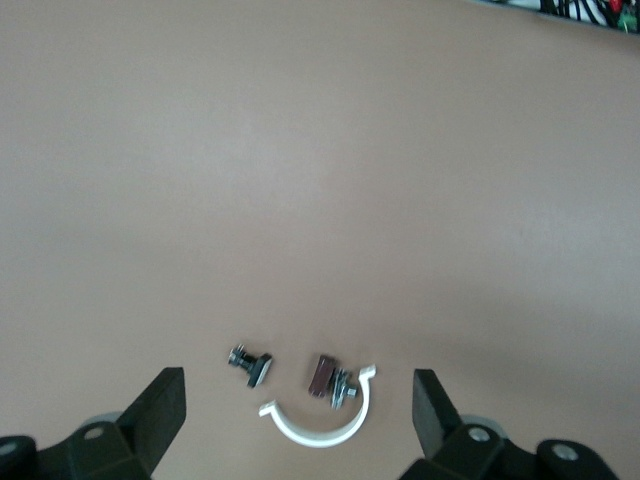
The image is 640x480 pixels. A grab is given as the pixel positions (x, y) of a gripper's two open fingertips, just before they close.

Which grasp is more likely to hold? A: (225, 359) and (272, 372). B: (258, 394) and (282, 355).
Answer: A

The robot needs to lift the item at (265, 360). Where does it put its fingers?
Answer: [[245, 385], [252, 349]]

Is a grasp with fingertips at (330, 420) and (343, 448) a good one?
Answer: Yes

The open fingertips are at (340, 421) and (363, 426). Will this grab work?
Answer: Yes

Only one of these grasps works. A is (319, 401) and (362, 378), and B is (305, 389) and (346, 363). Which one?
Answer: B

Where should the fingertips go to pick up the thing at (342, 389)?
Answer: [[315, 398], [346, 365]]

